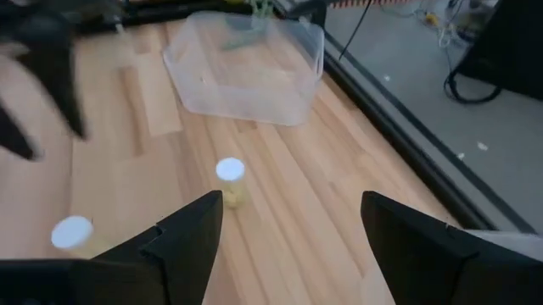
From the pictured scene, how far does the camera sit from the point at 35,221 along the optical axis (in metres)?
0.279

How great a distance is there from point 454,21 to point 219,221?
3017 millimetres

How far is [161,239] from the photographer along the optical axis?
0.215ft

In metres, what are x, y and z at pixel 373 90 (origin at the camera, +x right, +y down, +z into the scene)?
(0.672, -0.409, 1.770)

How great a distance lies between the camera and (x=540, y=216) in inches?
49.30

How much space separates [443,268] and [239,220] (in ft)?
0.798

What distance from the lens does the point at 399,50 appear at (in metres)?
2.103

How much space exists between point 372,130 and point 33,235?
1.357 ft

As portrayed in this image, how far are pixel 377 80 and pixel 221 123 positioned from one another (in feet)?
5.643

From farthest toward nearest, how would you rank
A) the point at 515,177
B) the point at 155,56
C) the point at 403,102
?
the point at 403,102 → the point at 515,177 → the point at 155,56

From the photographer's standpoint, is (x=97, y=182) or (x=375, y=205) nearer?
(x=375, y=205)

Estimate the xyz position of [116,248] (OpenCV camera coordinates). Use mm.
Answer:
(-34, 21, 61)

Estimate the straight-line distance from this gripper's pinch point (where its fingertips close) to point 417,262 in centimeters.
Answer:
4.8

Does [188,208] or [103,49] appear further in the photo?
[103,49]

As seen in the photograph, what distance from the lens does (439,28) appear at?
2.345m

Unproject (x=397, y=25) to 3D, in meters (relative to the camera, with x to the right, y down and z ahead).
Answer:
(1.100, -1.101, 2.348)

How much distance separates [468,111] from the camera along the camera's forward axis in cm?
169.2

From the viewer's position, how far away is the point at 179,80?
1.143 feet

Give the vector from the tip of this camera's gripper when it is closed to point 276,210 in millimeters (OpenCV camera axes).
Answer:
(-4, 44, 192)

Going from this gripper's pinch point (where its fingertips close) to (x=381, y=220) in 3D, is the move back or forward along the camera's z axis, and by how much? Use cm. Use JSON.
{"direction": "back", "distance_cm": 1.9}

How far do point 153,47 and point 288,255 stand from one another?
1.397 feet

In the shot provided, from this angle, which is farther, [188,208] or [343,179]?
[343,179]

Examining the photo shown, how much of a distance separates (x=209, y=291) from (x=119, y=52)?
43.0 centimetres

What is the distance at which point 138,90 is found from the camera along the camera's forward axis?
16.34 inches

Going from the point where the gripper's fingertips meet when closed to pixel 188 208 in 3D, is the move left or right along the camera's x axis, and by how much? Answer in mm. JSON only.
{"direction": "left", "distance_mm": 36}

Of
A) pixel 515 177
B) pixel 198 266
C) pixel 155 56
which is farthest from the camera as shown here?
pixel 515 177

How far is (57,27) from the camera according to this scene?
177 mm
